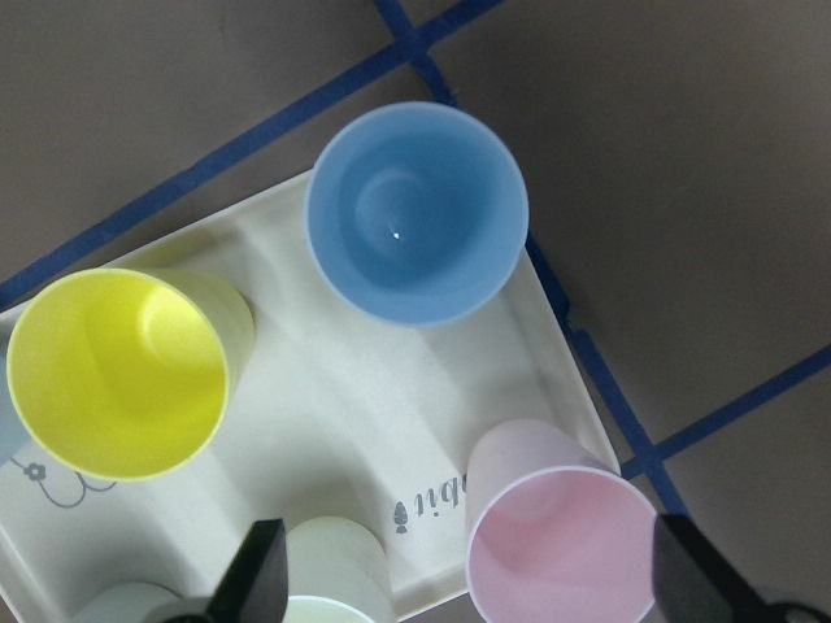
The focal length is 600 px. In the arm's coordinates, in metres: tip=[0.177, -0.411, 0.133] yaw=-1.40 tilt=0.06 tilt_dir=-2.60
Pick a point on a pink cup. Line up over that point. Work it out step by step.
Pink cup: pixel (558, 526)
Spot straight below the gripper: (439, 389)
Error right in the picture ≈ 0.056 m
Error up in the picture ≈ -0.063 m
Picture right, in the arm's axes = (cos(yaw), sin(yaw)) = (cos(-1.40), sin(-1.40)) = (0.170, -0.985)
Picture up, in the arm's axes = (-sin(yaw), cos(yaw)) = (0.985, 0.170)
Move = error right × picture right + error up × picture up = 0.056 × (0.170, -0.985) + (-0.063) × (0.985, 0.170) = (-0.053, -0.066) m
Target = tip + move = (0.177, -0.411) + (-0.053, -0.066) = (0.124, -0.477) m
Distance to move = √((-0.053)² + (-0.066)²) = 0.085 m
Lined up already (within 0.02 m)? 0.085 ≥ 0.02, so no
